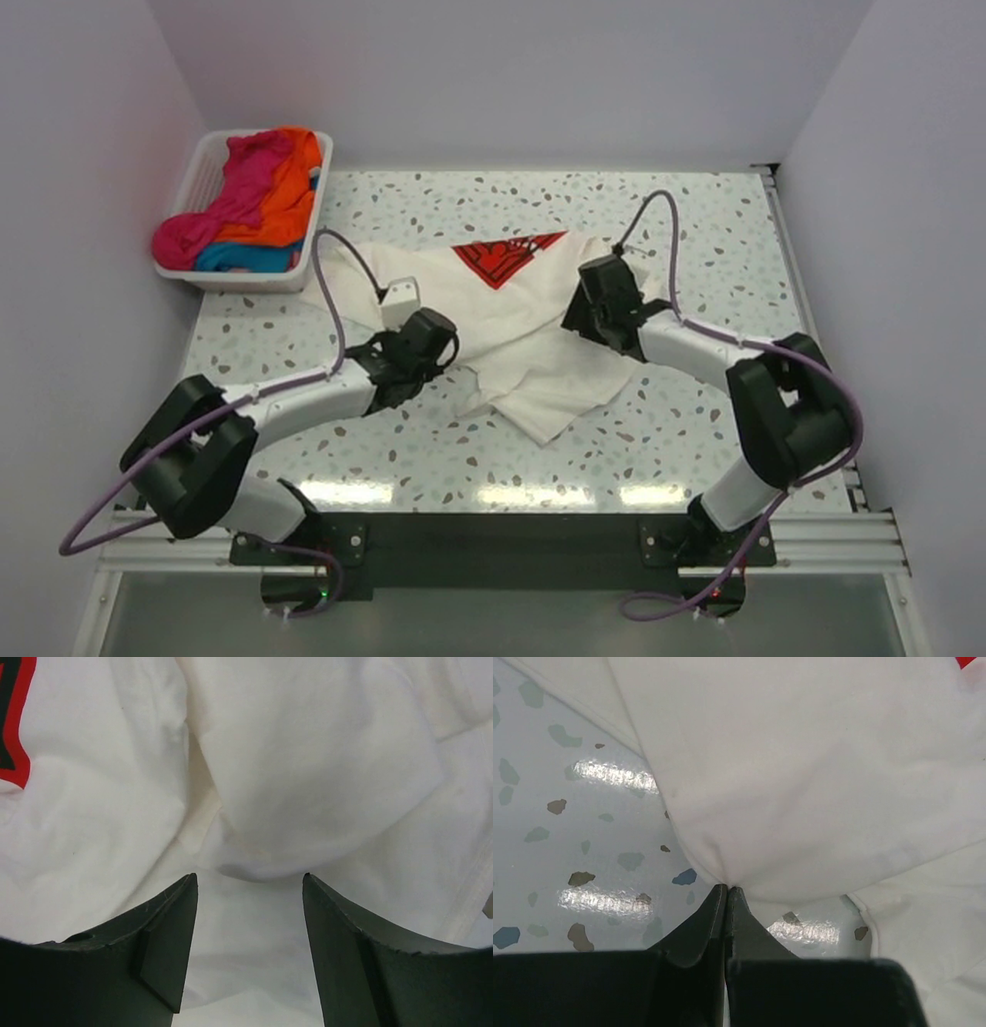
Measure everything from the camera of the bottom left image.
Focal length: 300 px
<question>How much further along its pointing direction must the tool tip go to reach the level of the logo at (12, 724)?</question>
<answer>About 0.106 meters along the axis.</answer>
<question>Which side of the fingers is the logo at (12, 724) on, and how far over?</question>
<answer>About 0.157 meters left.</answer>
